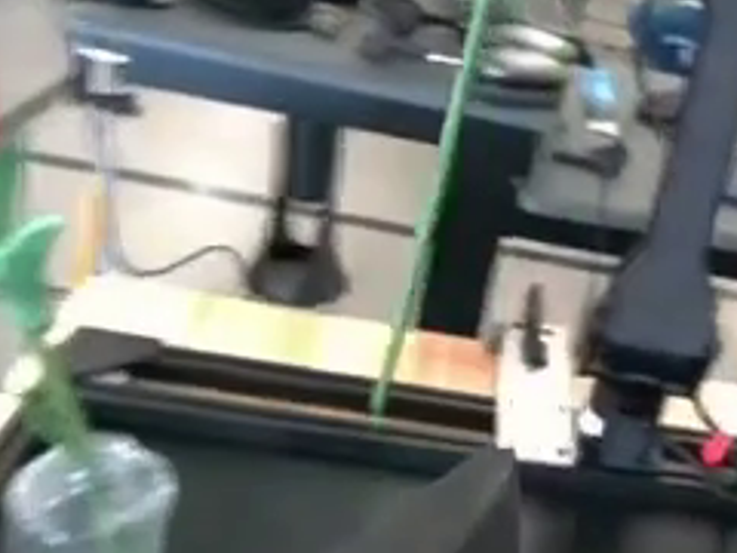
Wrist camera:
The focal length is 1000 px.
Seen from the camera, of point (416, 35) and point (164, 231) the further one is point (164, 231).
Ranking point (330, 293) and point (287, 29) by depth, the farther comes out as point (330, 293).
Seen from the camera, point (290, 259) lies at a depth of 2.53 meters.
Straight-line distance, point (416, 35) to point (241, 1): 0.17 meters.
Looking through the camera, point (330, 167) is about 2.45 meters away.
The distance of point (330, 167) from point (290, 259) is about 0.25 meters.
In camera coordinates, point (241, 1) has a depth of 1.03 meters.
